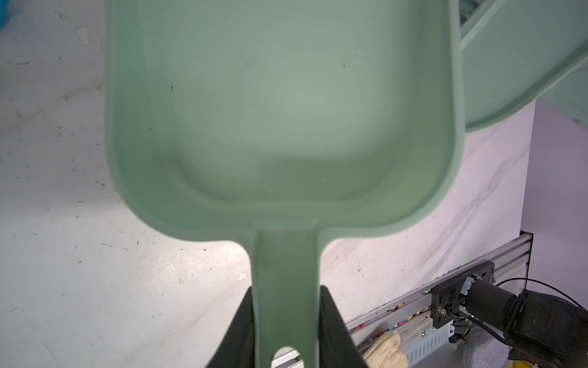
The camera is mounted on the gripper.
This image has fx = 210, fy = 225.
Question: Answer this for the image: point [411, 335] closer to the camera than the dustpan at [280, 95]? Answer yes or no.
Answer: No

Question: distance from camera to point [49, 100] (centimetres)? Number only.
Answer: 13.3

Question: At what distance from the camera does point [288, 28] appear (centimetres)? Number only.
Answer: 9.3

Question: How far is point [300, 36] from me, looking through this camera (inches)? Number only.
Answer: 3.7

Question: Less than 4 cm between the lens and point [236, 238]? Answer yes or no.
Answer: No

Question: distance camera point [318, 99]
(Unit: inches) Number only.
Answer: 3.9

